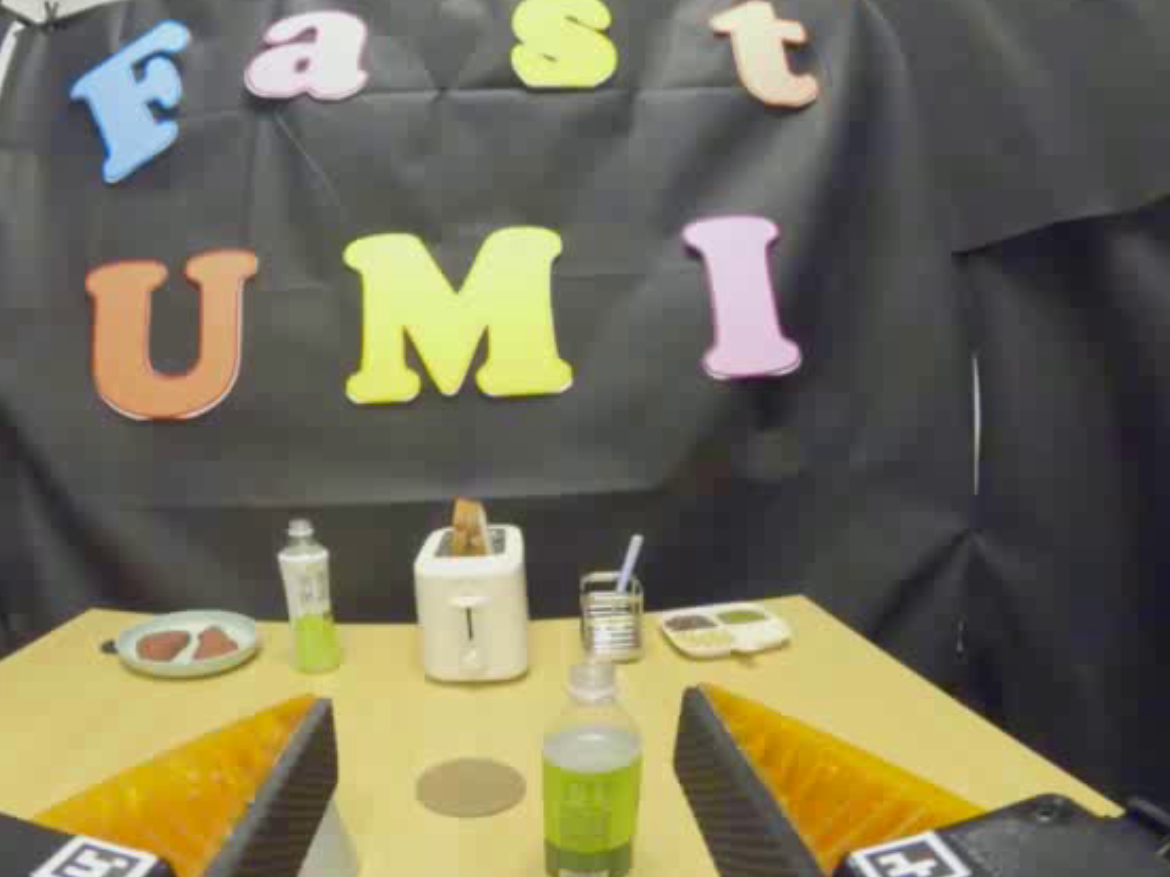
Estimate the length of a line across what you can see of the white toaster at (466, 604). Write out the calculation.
Physical size ≈ 12.0 cm
Endpoints: (417, 607), (526, 601)
Apparent size = √((526 − 417)² + (607 − 601)²) = 109 px
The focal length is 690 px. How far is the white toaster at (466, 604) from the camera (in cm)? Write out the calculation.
Depth = focal length × physical size ÷ apparent size = 690 × 12.0 ÷ 109 = 76.0 cm
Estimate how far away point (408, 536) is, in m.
1.010
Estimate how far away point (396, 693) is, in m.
0.706
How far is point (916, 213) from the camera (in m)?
1.043
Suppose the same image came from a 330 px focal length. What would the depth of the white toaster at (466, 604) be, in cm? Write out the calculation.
Depth = focal length × physical size ÷ apparent size = 330 × 12.0 ÷ 109 = 36.3 cm
